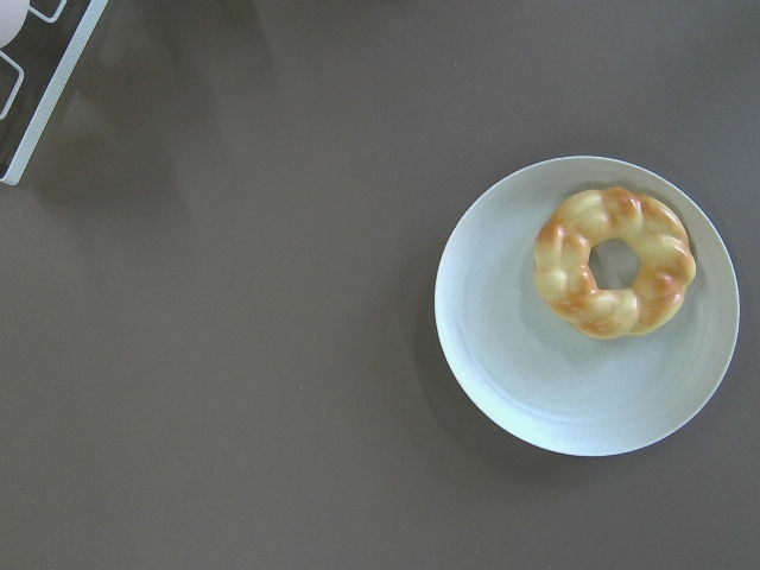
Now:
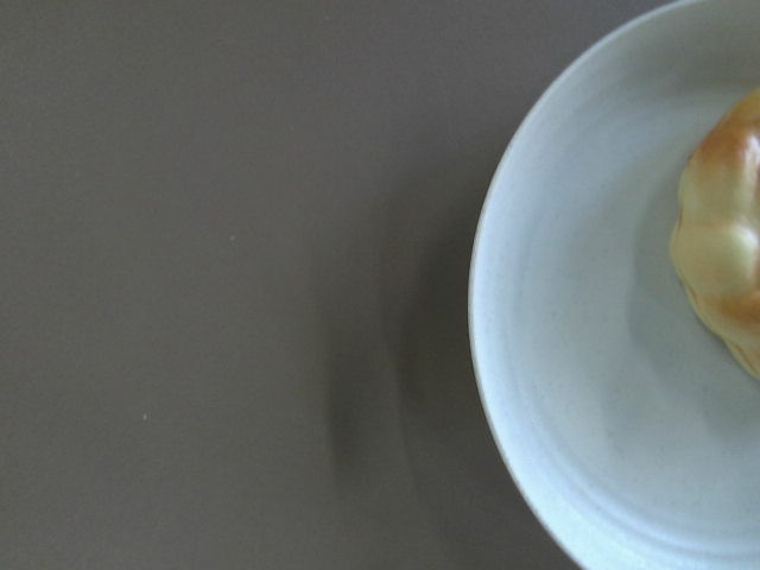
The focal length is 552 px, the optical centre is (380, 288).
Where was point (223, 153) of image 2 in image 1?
[307, 276]
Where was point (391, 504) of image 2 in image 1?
[407, 443]
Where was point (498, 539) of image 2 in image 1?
[464, 457]
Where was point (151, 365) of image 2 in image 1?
[283, 384]
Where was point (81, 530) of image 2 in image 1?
[257, 467]
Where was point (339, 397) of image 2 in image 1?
[375, 391]
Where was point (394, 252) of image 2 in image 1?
[396, 316]
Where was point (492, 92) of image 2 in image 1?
[437, 228]
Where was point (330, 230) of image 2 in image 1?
[363, 308]
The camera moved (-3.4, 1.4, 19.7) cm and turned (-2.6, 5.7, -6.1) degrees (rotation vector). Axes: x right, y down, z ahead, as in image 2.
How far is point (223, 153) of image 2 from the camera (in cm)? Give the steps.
Same point in image 1: (307, 276)
Lens distortion: small
Corrected for the turn = (307, 276) rotated by (2.6, -5.7, 6.1) degrees = (253, 240)
Disparity in y = 240 - 153 = 87 px
Pixels from centre = 240 - 288 = -48 px
Depth = (focal length * move down - pixels from centre * move ahead) / disparity = (552 * 1.4 - (-48) * 19.7) / 87 = (772.8 - (-945.6)) / 87 = 1718.4 / 87 = 19.8 cm
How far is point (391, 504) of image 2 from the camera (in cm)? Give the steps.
Same point in image 1: (407, 443)
Lens distortion: small
Corrected for the turn = (407, 443) rotated by (2.6, -5.7, 6.1) degrees = (337, 416)
Disparity in y = 416 - 504 = -88 px
Pixels from centre = 416 - 288 = 128 px
Depth = (focal length * move down - pixels from centre * move ahead) / disparity = (552 * 1.4 - 128 * 19.7) / (-88) = (772.8 - 2521.6) / (-88) = -1748.8 / (-88) = 19.9 cm
